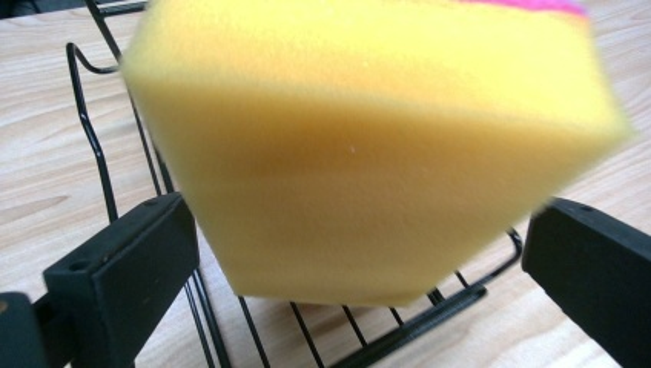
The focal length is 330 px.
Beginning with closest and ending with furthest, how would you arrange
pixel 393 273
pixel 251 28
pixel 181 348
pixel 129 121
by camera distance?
pixel 251 28
pixel 393 273
pixel 181 348
pixel 129 121

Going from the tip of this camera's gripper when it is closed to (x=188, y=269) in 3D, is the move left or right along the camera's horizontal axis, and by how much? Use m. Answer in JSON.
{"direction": "left", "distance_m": 0.044}

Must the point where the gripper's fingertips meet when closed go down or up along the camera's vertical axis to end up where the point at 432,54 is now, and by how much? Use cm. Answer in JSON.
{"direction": "up", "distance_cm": 2.5}

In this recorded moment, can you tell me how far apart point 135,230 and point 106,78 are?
0.214 metres

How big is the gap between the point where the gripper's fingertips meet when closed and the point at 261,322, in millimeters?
85

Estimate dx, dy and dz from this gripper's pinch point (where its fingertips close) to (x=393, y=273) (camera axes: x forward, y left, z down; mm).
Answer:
(-17, -10, 18)

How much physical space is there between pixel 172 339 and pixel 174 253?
9.9 cm

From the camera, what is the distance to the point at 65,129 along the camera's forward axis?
0.674ft

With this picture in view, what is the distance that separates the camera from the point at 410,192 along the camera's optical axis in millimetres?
58

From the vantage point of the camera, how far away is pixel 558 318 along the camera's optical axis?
17.3cm

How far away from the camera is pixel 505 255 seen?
0.188 meters

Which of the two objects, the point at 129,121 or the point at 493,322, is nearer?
the point at 493,322

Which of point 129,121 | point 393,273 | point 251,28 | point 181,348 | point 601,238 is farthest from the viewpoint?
point 129,121

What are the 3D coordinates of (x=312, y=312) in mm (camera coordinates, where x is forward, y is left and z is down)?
(164, 7, 63)

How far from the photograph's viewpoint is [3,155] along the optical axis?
0.192 meters

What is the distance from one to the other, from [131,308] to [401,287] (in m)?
0.077

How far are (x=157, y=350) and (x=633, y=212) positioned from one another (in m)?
0.285

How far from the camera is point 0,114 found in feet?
0.679

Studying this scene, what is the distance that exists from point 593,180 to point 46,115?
35.9cm

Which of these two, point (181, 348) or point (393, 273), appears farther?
point (181, 348)

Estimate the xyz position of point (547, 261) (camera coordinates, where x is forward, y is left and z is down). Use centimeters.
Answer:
(8.0, -5.4, 1.9)

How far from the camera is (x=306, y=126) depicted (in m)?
0.045

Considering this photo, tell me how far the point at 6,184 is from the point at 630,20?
524 millimetres

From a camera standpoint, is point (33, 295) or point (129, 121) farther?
point (129, 121)

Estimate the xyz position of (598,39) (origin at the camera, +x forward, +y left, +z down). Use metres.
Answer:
(0.307, -0.253, -0.135)

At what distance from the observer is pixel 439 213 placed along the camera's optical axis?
0.212 feet

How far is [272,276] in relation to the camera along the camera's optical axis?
0.305 ft
